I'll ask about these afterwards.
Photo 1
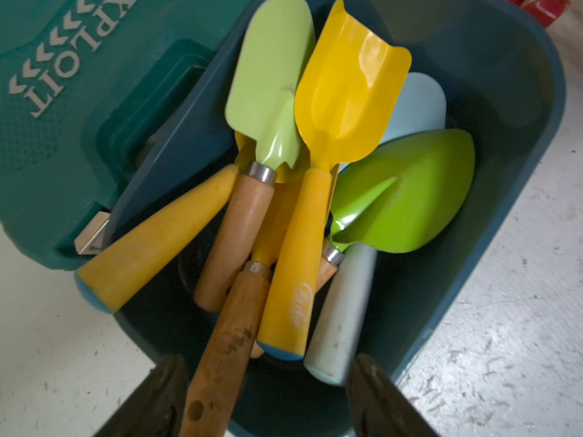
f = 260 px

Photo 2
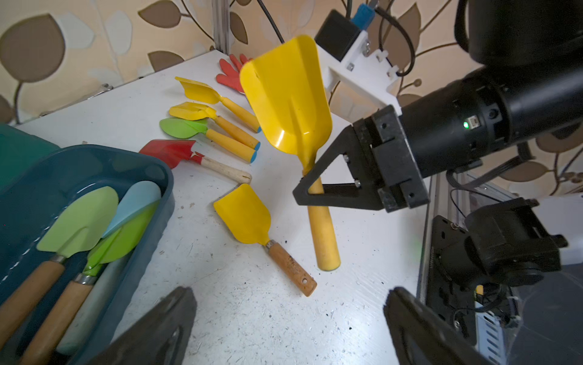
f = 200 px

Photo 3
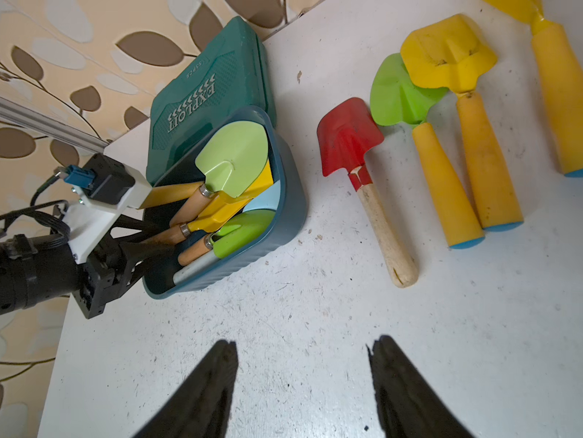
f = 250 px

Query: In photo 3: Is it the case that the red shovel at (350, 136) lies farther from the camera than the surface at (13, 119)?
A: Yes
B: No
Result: B
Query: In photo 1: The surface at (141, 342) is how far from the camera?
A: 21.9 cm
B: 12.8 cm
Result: B
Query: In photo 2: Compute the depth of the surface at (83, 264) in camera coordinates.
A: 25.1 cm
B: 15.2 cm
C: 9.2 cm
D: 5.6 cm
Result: A
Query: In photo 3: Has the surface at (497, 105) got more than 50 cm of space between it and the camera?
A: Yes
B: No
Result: B
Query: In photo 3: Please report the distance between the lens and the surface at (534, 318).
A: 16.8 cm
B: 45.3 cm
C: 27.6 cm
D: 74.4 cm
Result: A
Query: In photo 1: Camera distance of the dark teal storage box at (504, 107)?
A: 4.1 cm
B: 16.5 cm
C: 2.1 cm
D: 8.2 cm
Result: B
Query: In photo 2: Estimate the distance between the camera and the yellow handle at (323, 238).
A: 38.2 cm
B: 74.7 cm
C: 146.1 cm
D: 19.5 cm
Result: D
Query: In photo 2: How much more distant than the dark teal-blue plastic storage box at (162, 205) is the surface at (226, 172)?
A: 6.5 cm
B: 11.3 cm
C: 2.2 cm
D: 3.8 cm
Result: B
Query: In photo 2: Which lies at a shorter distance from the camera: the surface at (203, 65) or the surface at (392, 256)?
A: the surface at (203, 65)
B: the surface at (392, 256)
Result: B
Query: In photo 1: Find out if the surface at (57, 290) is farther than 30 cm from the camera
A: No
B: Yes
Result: A
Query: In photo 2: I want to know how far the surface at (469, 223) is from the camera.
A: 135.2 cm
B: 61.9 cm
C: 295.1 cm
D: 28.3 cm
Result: D
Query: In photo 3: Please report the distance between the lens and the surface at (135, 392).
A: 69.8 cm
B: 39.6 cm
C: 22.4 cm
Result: B
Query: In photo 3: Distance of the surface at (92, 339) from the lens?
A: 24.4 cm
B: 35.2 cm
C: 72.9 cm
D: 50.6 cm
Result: D
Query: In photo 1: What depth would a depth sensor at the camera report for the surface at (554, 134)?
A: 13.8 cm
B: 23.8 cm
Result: A
